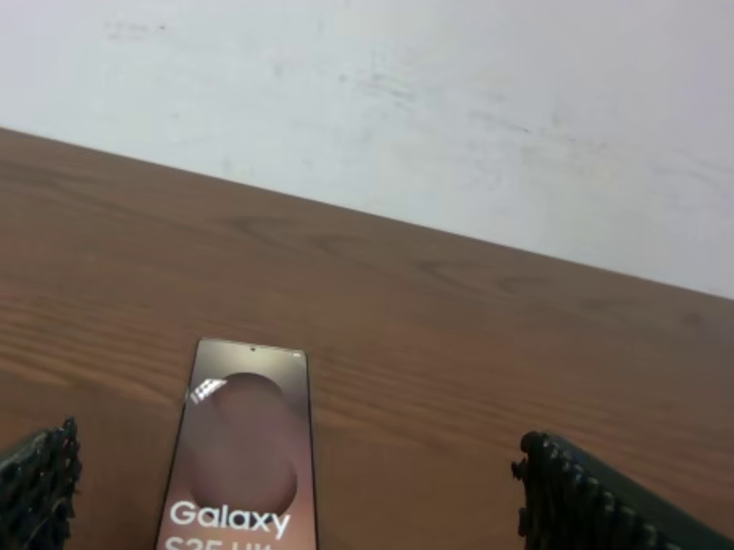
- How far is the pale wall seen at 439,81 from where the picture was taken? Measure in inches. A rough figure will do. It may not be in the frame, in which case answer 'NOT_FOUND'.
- approx. 22 inches
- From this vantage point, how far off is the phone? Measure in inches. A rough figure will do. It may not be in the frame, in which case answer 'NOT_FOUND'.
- approx. 11 inches
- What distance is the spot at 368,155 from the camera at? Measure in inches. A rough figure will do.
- approx. 23 inches
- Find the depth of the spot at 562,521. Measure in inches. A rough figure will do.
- approx. 3 inches
